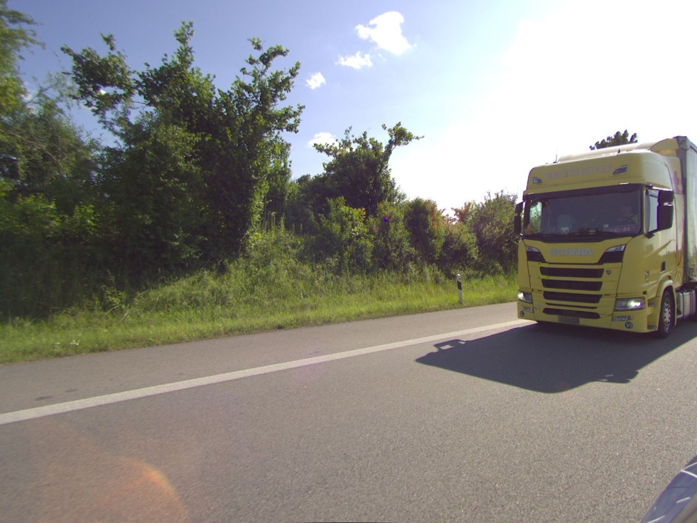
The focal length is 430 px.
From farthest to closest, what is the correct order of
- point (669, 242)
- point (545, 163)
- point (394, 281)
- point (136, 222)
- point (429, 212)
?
point (429, 212), point (394, 281), point (136, 222), point (545, 163), point (669, 242)

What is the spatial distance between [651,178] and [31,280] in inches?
504

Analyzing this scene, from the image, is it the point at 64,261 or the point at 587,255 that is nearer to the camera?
the point at 587,255

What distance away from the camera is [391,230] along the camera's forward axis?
57.4 feet

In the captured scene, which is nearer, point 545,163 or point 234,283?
point 545,163

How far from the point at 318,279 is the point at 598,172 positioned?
8749 mm

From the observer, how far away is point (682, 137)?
9279mm

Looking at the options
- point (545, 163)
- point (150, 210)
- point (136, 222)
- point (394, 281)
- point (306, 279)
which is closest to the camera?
point (545, 163)

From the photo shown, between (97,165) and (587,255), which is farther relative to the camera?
(97,165)

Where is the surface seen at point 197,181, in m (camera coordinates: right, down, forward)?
(-4.50, -2.30, 12.82)

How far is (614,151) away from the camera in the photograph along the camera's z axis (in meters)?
9.26

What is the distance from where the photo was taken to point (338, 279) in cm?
1509

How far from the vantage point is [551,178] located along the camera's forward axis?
9124mm

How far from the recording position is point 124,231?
10.6m

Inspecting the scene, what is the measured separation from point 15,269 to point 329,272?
340 inches

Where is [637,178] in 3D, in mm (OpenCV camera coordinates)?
(5209, -1446, 7797)

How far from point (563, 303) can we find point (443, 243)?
11283mm

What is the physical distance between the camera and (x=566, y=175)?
874 cm

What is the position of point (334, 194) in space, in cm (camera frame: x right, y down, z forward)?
(-66, -307, 2061)

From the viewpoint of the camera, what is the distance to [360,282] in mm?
15297

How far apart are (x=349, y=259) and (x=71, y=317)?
9.02m

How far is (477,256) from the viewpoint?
20542mm

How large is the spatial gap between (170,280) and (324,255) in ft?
19.5
